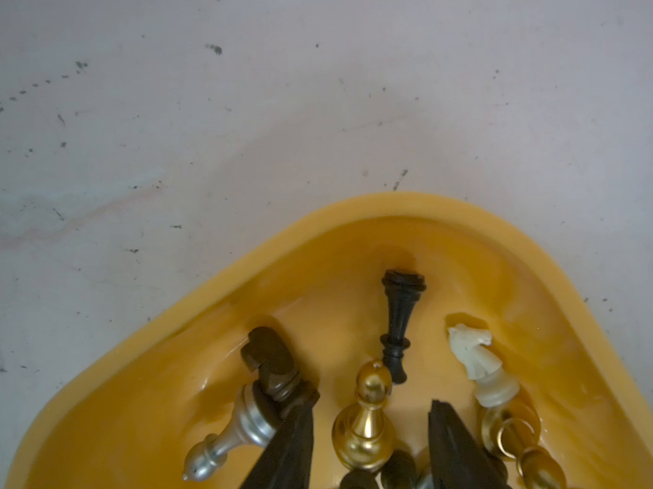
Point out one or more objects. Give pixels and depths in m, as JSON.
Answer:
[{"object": "gold pawn", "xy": [364, 424], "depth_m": 0.126}]

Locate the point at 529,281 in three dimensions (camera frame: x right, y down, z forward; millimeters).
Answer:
(49, 8, 71)

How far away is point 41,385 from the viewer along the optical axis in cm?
17.0

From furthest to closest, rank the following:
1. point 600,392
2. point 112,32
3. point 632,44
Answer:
point 112,32 → point 632,44 → point 600,392

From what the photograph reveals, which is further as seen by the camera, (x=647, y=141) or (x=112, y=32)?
(x=112, y=32)

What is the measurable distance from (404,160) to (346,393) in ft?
0.33

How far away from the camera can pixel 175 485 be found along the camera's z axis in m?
0.14

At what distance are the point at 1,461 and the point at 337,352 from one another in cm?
16.9

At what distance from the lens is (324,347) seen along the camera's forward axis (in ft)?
0.46

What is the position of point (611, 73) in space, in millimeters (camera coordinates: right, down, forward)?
(121, -68, 119)

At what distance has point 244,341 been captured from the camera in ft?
0.47

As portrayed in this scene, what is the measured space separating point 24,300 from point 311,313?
0.14 metres

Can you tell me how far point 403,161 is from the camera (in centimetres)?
13.6

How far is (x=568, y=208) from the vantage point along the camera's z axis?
124 mm

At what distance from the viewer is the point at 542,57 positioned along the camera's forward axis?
0.406 ft

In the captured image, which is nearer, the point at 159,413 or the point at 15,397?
the point at 159,413

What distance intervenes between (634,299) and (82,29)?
0.881ft

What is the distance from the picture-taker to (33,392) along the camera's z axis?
0.17m
